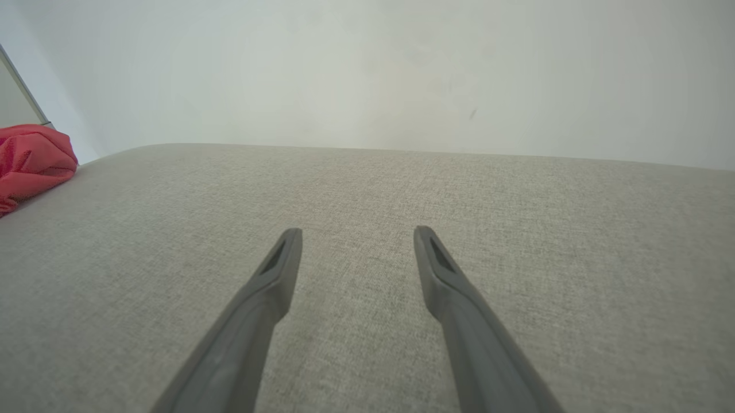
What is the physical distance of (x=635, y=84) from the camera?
12.30 inches

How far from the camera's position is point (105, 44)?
599 mm

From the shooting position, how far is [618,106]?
33.1cm

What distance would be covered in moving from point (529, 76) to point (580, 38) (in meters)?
0.06

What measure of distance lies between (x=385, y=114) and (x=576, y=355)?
0.43m

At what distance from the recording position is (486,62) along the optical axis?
1.189ft

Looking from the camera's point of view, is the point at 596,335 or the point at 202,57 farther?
the point at 202,57

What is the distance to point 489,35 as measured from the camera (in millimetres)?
345

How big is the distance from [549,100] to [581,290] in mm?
351

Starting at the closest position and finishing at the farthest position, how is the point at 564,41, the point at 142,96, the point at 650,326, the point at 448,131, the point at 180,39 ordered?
the point at 650,326, the point at 564,41, the point at 448,131, the point at 180,39, the point at 142,96

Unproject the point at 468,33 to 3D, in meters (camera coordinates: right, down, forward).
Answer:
(0.127, -0.251, 0.353)

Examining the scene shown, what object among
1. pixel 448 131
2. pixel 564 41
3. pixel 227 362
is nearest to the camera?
pixel 227 362

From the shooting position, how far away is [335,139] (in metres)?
0.51

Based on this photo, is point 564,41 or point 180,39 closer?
point 564,41

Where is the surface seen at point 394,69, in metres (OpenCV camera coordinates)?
(0.037, -0.236, 0.410)

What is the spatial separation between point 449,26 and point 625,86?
0.737 ft

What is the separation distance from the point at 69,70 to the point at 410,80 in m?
0.94

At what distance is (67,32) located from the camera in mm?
624

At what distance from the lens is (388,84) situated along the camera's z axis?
1.389 ft

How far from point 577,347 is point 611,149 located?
39.4 cm

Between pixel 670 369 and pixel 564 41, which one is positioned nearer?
pixel 670 369

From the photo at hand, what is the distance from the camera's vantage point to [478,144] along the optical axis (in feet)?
1.38

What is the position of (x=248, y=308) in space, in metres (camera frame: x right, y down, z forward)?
(-0.033, 0.022, 0.076)
